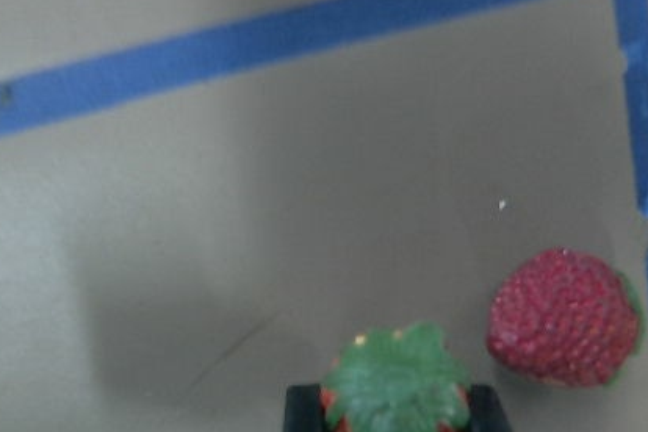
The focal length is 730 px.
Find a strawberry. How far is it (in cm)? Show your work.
Location: (395, 387)
Edges: (323, 405), (467, 405)
Apparent span = 467 − 323 = 144 px
Real span ≈ 2.8 cm
Depth = focal length × real span ÷ apparent span = 730 × 2.8 ÷ 144 = 14.2 cm
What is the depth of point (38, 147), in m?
0.144
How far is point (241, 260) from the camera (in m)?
0.158
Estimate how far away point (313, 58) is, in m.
0.153
